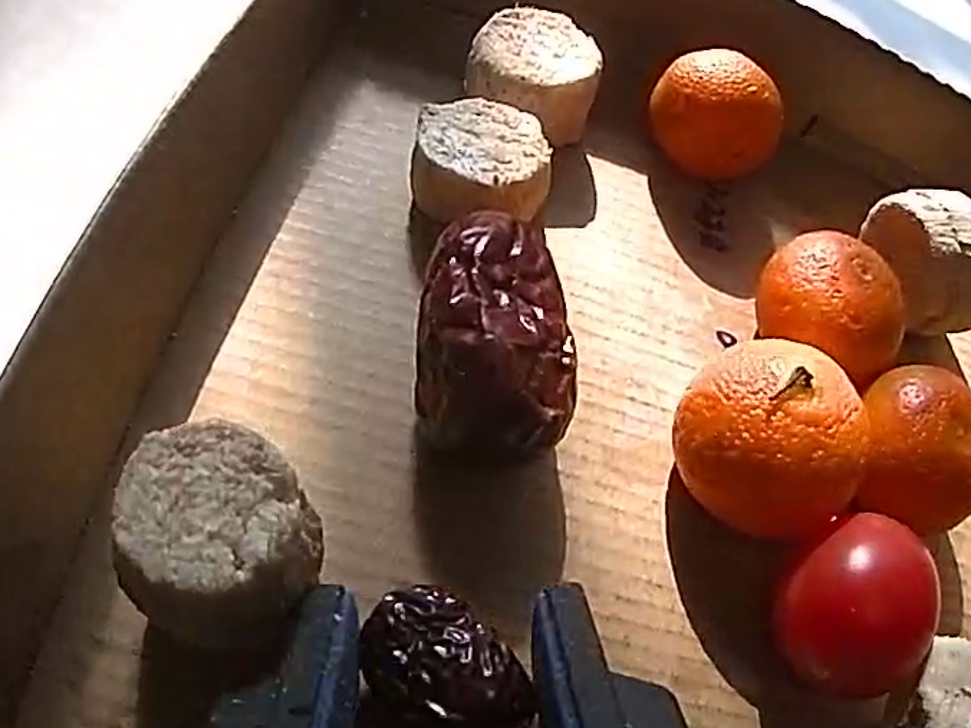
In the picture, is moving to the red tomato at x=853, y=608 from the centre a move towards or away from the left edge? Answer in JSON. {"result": "away from"}
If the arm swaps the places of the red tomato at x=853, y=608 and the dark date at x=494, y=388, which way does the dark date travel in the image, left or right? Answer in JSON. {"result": "right"}
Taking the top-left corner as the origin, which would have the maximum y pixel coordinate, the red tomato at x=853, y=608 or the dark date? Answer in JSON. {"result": "the red tomato"}
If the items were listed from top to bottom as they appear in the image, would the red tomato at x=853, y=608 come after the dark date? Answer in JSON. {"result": "yes"}
